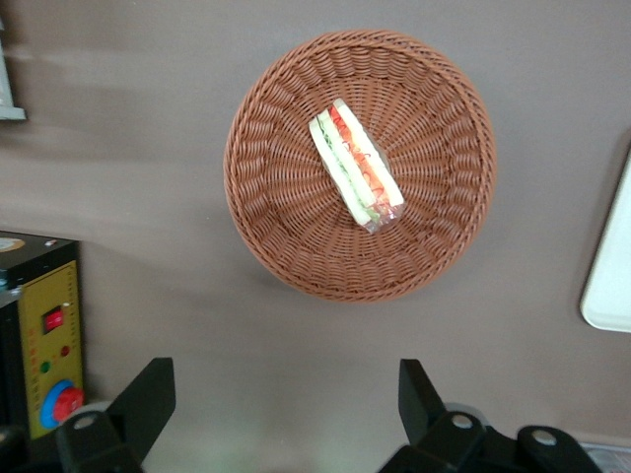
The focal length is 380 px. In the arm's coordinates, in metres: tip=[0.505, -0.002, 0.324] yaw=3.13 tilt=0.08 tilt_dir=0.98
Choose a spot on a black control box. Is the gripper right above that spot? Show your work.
Black control box: at (39, 345)
Spot straight below the gripper: (318, 223)
Error right in the picture: about -0.325 m
Error up in the picture: about -0.130 m
Picture right, in the arm's axes = (cos(yaw), sin(yaw)) = (cos(3.13), sin(3.13)) = (-1.000, 0.012)
Picture up, in the arm's axes = (-sin(yaw), cos(yaw)) = (-0.012, -1.000)
Move = error right * picture right + error up * picture up = -0.325 * (-1.000, 0.012) + (-0.130) * (-0.012, -1.000) = (0.327, 0.126) m
Target = tip + move = (0.505, -0.002) + (0.327, 0.126) = (0.832, 0.124) m
Length of the move = sqrt(0.327^2 + 0.126^2) = 0.350 m
Lined up (within 0.02 m)? 0.350 >= 0.02, so no
